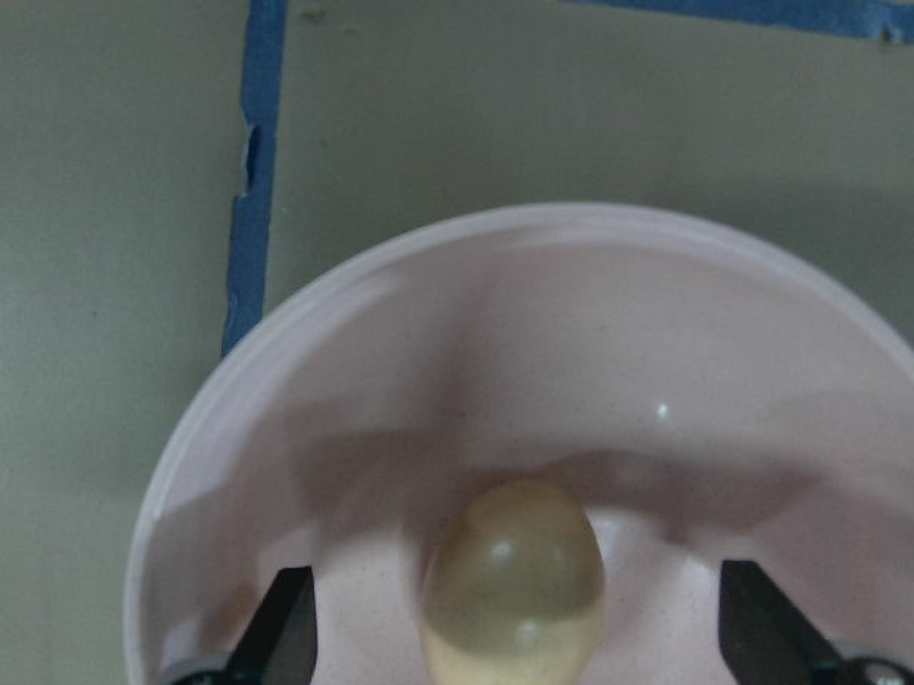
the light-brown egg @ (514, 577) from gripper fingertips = 1.5 cm
